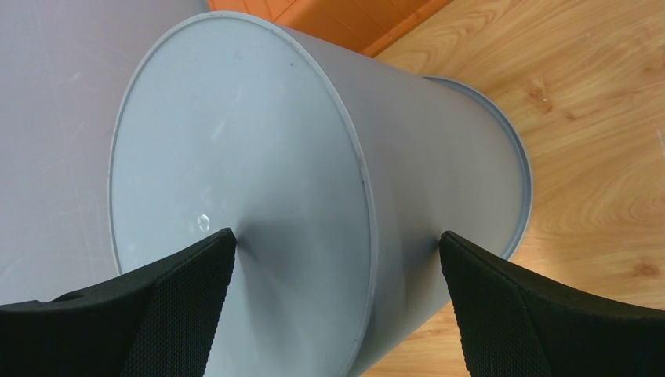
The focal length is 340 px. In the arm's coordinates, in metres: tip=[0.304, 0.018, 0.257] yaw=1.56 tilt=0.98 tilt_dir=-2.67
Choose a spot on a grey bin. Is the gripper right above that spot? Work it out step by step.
Grey bin: at (289, 143)
Where the gripper would land: (336, 234)
Offset right in the picture ≈ 0.000 m
Offset up in the picture ≈ 0.037 m
Picture right, in the arm's axes = (cos(yaw), sin(yaw)) = (cos(1.56), sin(1.56)) = (0.011, 1.000)
Picture up, in the arm's axes = (-sin(yaw), cos(yaw)) = (-1.000, 0.011)
Move = offset right × picture right + offset up × picture up = 0.000 × (0.011, 1.000) + 0.037 × (-1.000, 0.011) = (-0.037, 0.000) m
Goal = tip + move = (0.304, 0.018) + (-0.037, 0.000) = (0.267, 0.018) m
Distance to move = √((-0.037)² + 0.000²) = 0.037 m
Lined up (within 0.02 m)? 0.037 ≥ 0.02, so no
